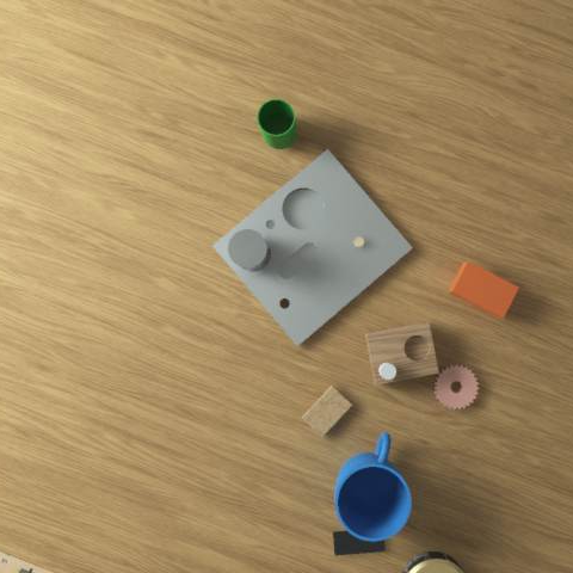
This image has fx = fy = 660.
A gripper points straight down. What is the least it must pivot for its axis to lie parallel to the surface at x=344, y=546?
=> 90°.
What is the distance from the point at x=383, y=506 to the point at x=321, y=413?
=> 14 cm.
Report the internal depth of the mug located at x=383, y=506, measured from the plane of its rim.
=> 8 cm.
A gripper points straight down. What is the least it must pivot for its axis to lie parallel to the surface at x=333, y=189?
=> 90°.
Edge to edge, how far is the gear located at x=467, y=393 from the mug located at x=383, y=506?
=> 8 cm.
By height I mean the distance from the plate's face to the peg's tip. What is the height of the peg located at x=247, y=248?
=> 6 cm.
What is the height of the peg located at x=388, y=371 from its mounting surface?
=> 2 cm.
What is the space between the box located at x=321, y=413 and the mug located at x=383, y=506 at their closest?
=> 4 cm.
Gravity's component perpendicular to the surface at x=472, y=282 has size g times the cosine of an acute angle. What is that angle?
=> 0°.
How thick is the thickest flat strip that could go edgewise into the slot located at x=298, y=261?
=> 2 cm.
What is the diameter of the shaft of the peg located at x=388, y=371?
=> 2 cm.
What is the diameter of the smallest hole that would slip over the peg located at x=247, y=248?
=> 5 cm.
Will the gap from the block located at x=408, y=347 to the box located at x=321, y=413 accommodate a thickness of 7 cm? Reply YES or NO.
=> NO.
